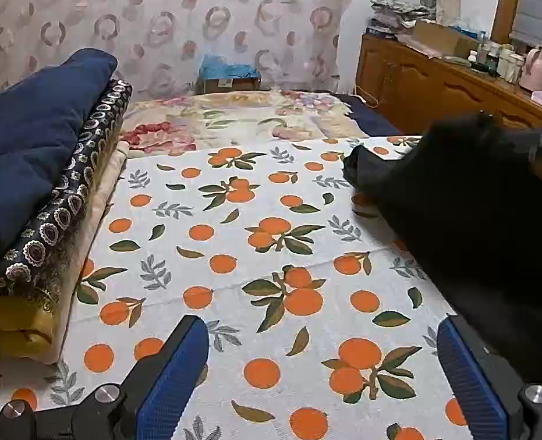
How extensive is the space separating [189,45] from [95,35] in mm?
521

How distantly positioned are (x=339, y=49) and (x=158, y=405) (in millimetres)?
2217

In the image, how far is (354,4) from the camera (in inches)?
71.87

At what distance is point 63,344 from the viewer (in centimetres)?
19.0

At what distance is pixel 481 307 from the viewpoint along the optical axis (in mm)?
229

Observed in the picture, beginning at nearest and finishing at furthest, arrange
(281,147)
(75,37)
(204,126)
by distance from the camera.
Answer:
(281,147), (204,126), (75,37)

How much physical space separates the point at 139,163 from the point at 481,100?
144.2 cm

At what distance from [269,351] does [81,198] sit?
0.158 meters

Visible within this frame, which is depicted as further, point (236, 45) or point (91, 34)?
point (236, 45)

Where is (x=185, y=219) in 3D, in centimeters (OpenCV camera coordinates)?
(-7.1, -0.1, 29.6)

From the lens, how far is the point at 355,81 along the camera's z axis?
2.132m

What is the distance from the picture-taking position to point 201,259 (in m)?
0.260

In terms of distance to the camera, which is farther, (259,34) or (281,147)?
(259,34)

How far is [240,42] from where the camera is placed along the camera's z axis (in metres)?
1.812

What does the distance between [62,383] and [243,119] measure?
42.76 inches

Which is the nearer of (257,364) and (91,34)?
(257,364)

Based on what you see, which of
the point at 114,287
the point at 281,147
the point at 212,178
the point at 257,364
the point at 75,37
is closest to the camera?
the point at 257,364

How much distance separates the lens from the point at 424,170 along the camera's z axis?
0.256 m

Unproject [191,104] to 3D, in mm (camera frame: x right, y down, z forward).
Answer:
(-291, -411, 1241)

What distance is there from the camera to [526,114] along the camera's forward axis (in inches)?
43.05

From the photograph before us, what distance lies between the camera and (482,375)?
0.073 m

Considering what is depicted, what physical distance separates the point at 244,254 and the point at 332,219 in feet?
0.288

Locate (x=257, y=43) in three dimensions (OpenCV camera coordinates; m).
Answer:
(-0.099, -0.964, 1.837)
